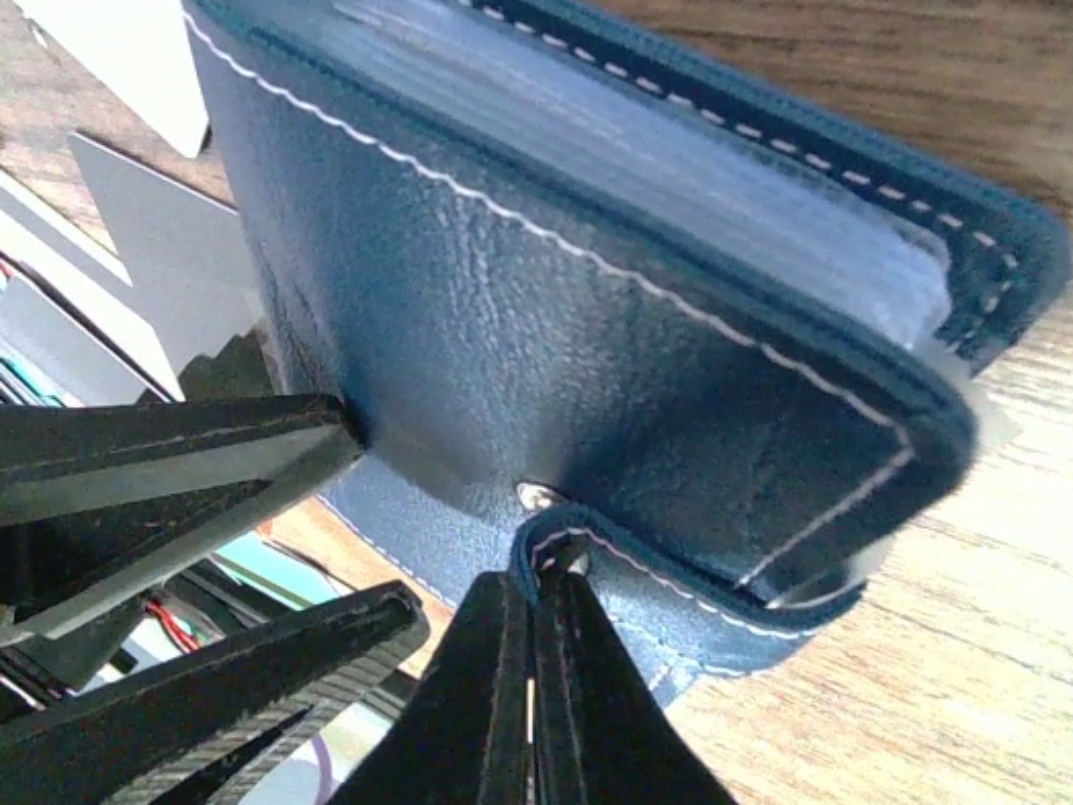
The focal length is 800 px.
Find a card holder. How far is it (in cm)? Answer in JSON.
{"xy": [588, 267], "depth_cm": 6.0}
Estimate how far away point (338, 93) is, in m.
0.062
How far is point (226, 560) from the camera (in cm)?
31.3
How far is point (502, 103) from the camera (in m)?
0.062
